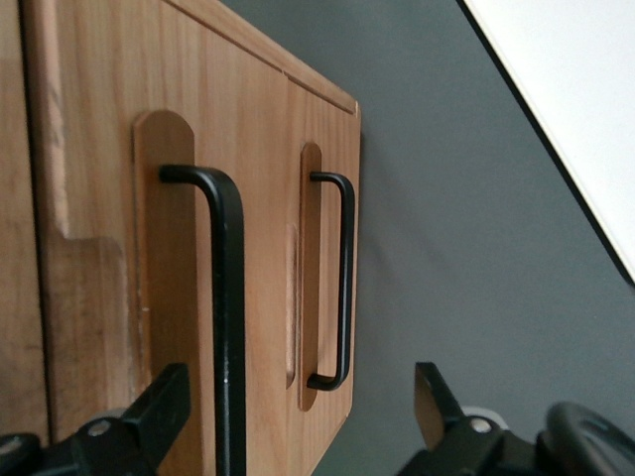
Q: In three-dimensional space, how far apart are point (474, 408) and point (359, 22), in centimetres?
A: Just about 41.1 cm.
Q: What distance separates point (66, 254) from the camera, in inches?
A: Depth: 4.8 in.
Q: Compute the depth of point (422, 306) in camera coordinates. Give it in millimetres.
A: 397 mm, roughly.
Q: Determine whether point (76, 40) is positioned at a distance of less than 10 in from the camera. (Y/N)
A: Y
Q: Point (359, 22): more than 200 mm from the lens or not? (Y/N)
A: Y
